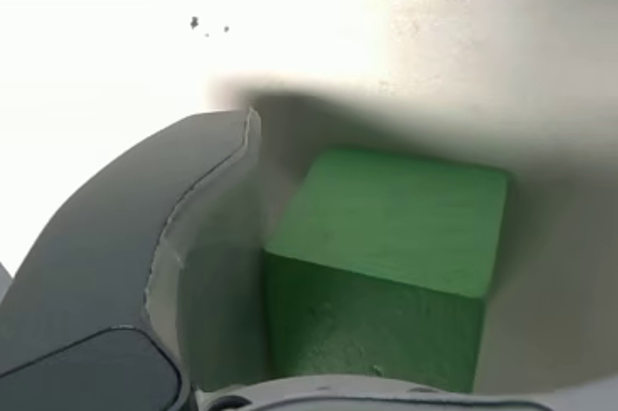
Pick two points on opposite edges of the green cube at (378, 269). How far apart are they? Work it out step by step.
Real size ~ 3.8 cm
Edge pixels: (265, 255), (489, 284)
Apparent size = sqrt((489 - 265)**2 + (284 - 255)**2) = 226 px
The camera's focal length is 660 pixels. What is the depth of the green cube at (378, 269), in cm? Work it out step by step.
Distance from the camera = focal length * real size / apparent size = 660 * 3.8 / 226 = 11.1 cm
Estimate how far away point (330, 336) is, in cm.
12.3
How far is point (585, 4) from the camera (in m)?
0.11
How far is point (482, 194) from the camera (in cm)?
12.8
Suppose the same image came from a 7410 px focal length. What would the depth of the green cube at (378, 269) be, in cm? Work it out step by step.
Distance from the camera = focal length * real size / apparent size = 7410 * 3.8 / 226 = 124.6 cm
